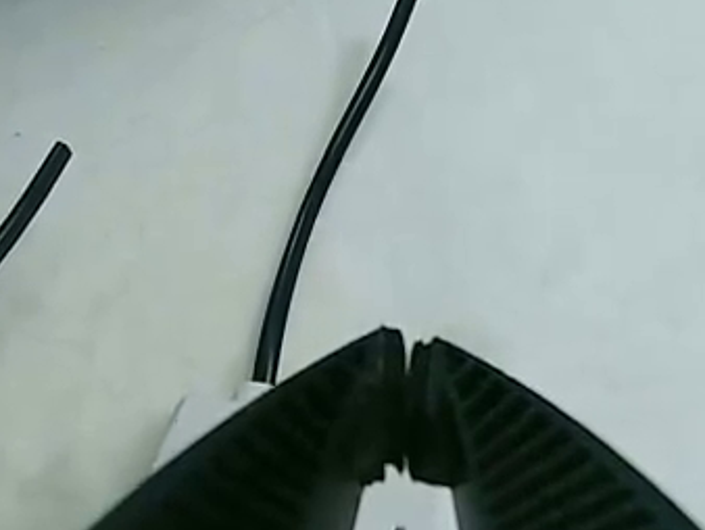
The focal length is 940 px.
Pixel (280, 441) appears at a camera distance of 0.112 m.
The scene depth at pixel (603, 512) is 0.096 m.
Straight-line distance, pixel (111, 458) to pixel (441, 280): 0.083 m.
